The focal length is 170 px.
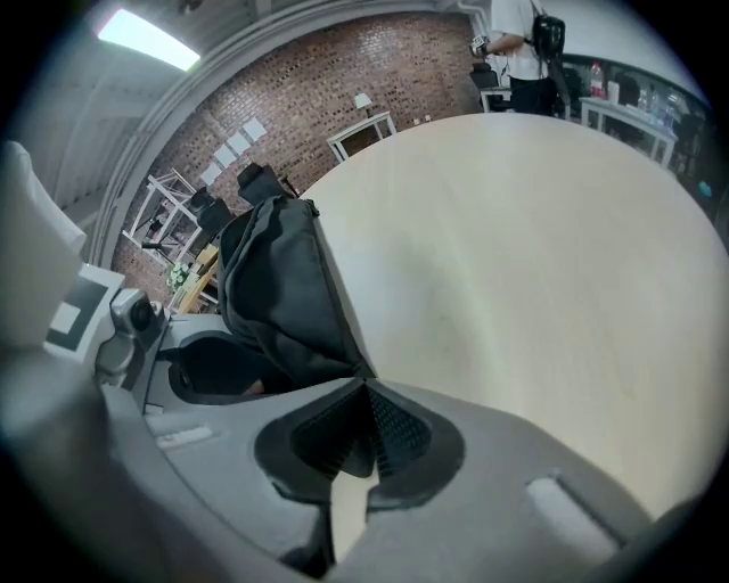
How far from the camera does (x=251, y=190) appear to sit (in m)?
1.696

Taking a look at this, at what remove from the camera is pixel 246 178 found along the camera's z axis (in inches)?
62.65

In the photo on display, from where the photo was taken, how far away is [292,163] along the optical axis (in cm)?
210.3

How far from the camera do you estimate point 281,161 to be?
2.020 meters

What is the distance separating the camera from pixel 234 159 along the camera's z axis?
1.721 metres

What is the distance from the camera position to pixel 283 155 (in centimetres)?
197.2
